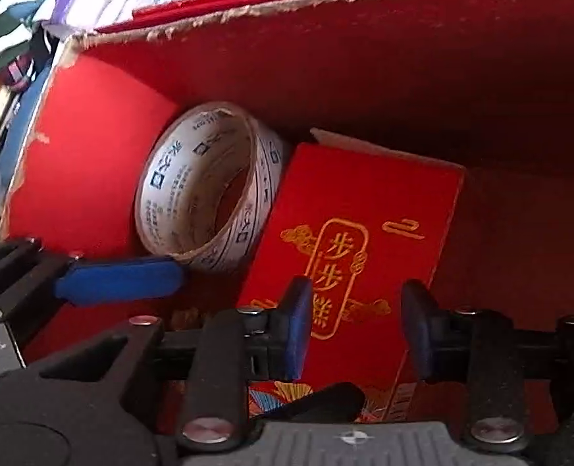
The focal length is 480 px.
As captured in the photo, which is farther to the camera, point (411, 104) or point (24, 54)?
point (24, 54)

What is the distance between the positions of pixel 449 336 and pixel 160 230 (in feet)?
0.627

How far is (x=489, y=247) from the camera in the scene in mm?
195

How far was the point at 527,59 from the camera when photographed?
4.34 inches

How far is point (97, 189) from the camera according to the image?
0.779 feet

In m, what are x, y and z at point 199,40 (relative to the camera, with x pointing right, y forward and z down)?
(-0.033, 0.164, -0.067)

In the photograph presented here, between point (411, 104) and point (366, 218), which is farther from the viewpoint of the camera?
point (366, 218)

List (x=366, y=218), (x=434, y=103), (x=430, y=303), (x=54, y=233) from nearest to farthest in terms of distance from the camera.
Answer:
(x=430, y=303), (x=434, y=103), (x=366, y=218), (x=54, y=233)

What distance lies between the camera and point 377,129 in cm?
19.6

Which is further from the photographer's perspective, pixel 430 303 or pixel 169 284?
pixel 169 284

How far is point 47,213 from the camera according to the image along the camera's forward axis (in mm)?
218

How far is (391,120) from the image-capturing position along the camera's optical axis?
183 millimetres

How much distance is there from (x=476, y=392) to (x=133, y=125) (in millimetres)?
224

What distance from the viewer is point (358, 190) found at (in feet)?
0.637

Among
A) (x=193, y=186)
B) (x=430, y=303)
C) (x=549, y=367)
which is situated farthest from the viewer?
(x=193, y=186)

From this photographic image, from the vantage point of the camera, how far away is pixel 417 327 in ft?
0.347

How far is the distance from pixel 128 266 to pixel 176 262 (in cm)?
2.4

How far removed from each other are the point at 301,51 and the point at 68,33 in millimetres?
464

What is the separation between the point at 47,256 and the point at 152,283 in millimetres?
47

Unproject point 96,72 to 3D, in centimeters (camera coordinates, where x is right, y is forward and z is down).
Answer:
(-9.6, 22.0, -7.5)

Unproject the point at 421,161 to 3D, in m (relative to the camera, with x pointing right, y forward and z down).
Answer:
(0.051, 0.181, -0.027)

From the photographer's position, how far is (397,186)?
0.184m

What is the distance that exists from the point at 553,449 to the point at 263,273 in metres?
0.166
